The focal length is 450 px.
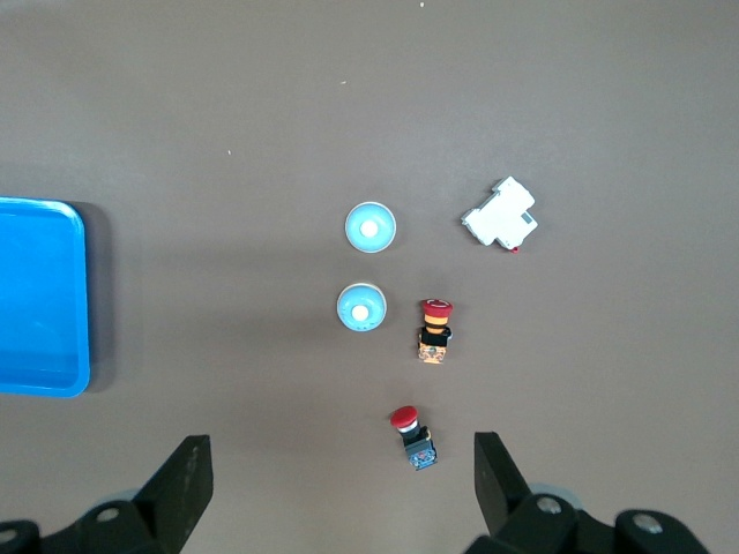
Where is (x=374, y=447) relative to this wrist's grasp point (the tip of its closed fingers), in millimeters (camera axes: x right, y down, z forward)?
(14, 175, 456)

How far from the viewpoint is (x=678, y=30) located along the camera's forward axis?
1.679 ft

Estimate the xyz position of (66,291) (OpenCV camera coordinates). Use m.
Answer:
(-0.418, 0.017, 0.605)

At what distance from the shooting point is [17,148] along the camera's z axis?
0.579 metres

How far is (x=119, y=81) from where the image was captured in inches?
21.99

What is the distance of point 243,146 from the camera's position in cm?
56.3

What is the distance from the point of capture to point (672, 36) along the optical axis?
1.684 ft

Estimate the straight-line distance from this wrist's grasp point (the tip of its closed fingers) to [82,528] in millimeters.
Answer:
84

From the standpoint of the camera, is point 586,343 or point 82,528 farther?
point 586,343

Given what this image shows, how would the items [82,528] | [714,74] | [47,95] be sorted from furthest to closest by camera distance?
[47,95] → [714,74] → [82,528]

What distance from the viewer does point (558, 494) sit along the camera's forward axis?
61.7cm

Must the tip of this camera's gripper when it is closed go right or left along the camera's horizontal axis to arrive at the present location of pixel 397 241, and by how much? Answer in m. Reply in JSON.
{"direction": "right", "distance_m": 0.043}

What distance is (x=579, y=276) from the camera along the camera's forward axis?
56.6 centimetres

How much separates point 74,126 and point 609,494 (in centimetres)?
86.8

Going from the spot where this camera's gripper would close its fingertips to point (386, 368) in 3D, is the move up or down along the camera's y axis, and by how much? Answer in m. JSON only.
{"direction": "down", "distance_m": 0.061}

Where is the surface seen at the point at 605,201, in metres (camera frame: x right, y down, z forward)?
(0.288, -0.096, 0.549)

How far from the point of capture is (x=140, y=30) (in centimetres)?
54.7

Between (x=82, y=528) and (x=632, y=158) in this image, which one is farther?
(x=632, y=158)

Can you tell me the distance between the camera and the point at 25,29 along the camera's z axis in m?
0.555

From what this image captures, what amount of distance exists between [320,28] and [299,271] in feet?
0.982

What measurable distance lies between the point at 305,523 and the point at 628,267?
0.568m

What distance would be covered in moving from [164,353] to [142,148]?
275mm

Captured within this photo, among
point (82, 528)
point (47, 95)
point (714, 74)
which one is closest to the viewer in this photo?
point (82, 528)

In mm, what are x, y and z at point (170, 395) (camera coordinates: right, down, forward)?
(-284, 164, 624)

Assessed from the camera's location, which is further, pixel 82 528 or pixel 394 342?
pixel 394 342

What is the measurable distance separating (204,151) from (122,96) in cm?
12.4

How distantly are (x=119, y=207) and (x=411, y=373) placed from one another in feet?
1.458
